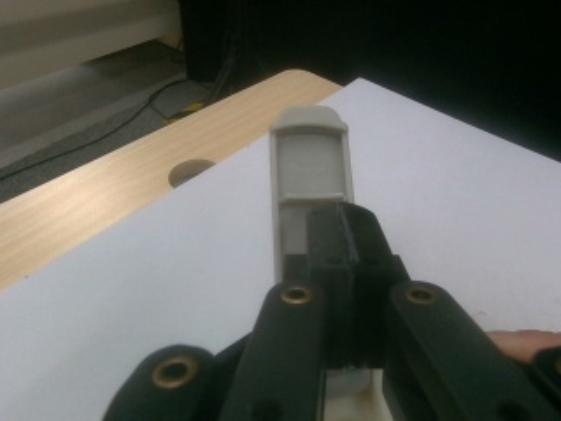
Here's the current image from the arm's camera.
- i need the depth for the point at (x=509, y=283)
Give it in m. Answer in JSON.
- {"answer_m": 0.265}
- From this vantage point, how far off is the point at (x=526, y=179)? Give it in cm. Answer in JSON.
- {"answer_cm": 35.1}
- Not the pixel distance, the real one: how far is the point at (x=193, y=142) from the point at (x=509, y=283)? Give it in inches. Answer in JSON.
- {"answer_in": 12.3}
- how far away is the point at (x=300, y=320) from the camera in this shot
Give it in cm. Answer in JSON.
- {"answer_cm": 6.6}
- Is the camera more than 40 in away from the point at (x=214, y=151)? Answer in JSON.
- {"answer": false}
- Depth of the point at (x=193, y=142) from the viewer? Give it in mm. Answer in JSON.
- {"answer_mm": 398}
